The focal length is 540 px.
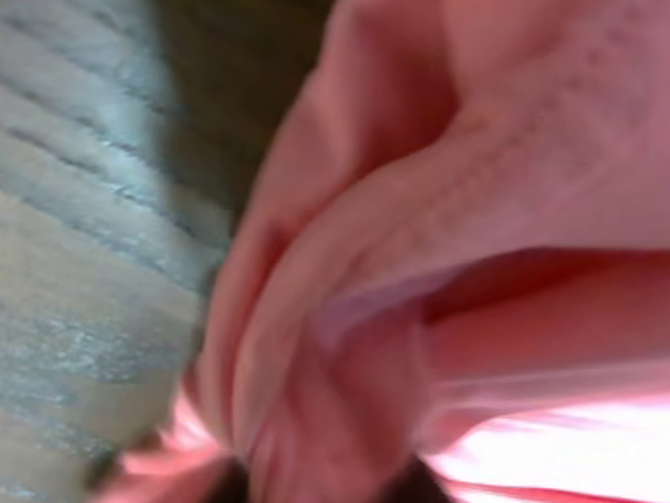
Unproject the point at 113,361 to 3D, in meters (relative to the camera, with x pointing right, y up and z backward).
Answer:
(-0.039, -0.019, -0.093)

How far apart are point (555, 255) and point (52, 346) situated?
82 mm

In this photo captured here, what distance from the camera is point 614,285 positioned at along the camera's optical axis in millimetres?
73

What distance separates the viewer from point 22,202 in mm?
73

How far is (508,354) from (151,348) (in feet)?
0.188

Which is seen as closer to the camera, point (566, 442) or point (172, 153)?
point (172, 153)

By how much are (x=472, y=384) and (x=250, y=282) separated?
0.036 metres

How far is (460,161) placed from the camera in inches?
2.44

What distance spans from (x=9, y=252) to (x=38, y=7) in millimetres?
38

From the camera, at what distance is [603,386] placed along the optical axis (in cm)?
7.9

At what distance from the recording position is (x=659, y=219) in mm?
66

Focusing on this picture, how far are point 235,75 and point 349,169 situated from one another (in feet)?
0.057

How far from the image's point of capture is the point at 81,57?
6.1 centimetres

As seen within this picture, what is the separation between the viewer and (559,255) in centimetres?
7.2

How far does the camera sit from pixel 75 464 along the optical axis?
114 mm

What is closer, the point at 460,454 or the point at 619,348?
the point at 619,348

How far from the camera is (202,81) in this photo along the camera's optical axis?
0.062 metres

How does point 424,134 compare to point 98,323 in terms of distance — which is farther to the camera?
point 98,323

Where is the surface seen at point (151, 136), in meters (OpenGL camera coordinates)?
(-0.023, 0.014, -0.066)

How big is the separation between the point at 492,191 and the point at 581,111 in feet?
0.041

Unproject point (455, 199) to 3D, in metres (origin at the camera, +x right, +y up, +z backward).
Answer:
(0.014, 0.006, -0.063)
